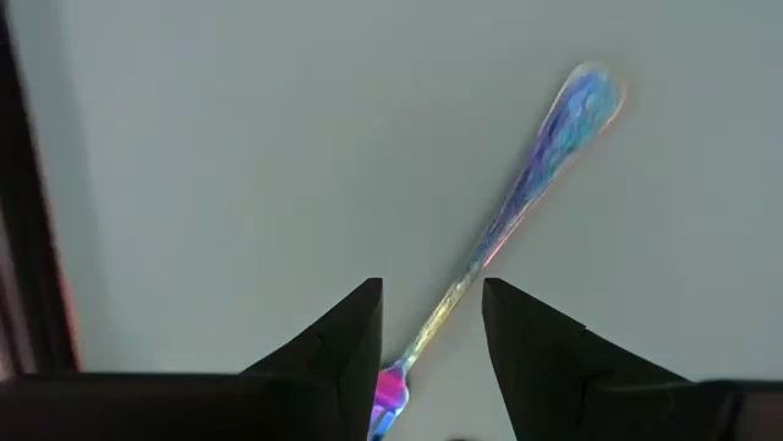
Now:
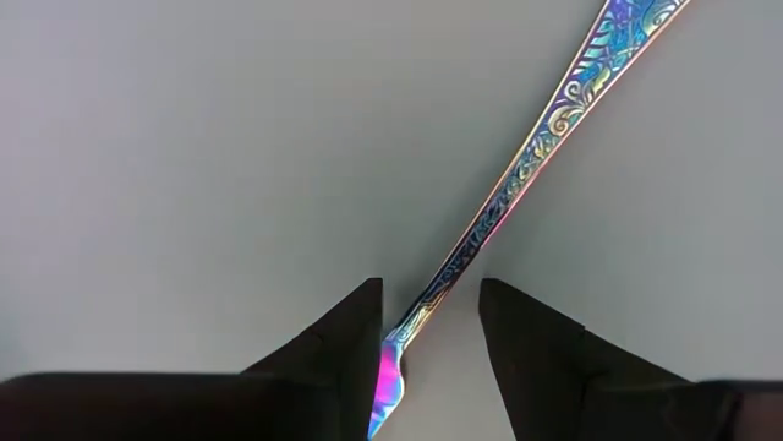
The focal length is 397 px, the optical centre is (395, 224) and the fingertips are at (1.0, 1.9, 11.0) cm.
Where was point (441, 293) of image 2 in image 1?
[443, 317]
